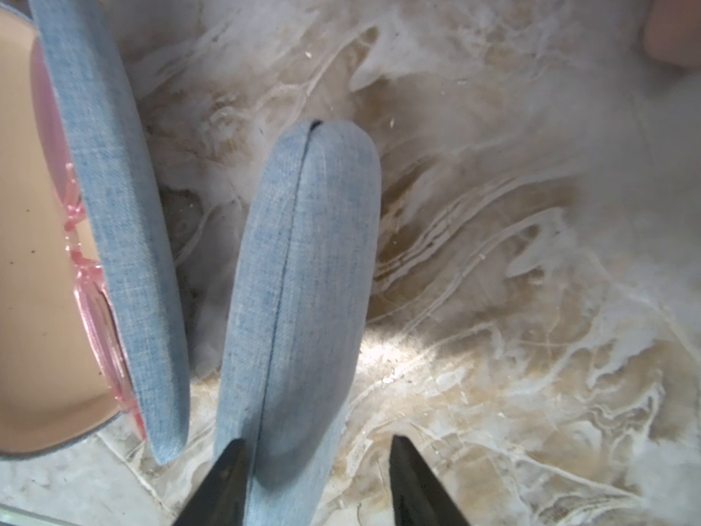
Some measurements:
What is the distance between the camera and the closed blue case at pixel x=300, y=283 in metres? Answer: approximately 0.081 m
need distance the point at x=449, y=220 to the point at x=68, y=100
Report lengths in metres. Answer: approximately 0.129 m
Please identify which of the point at x=68, y=100 and the point at x=275, y=135 is nearest the camera. Answer: the point at x=68, y=100
